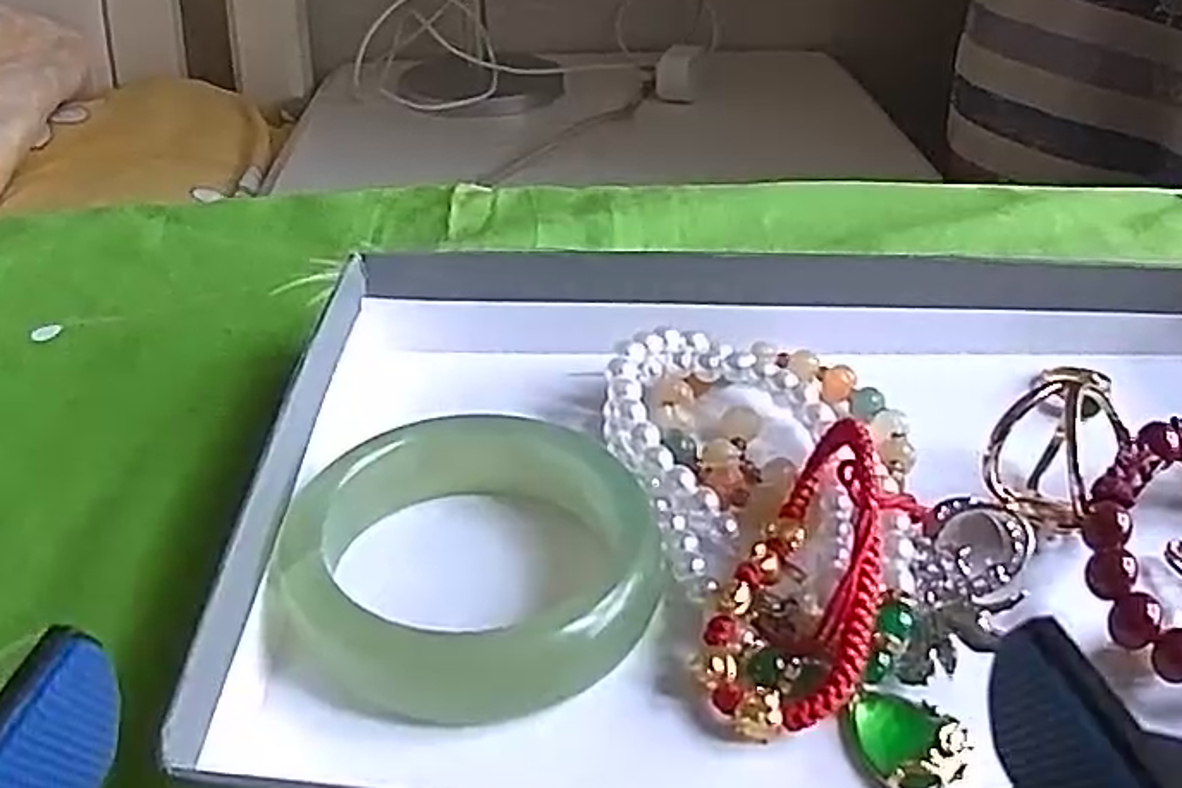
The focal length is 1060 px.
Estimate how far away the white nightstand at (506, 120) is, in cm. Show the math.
Real span ≈ 51.1 cm
Edges: (297, 124), (885, 115)
Span in pixels = √((885 - 297)² + (124 - 115)²) = 588 px
Distance from the camera = focal length · real span / span in pixels = 1060 · 51.1 / 588 = 92.1 cm
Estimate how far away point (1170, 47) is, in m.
0.677
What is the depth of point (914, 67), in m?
1.051
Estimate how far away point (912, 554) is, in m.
0.201
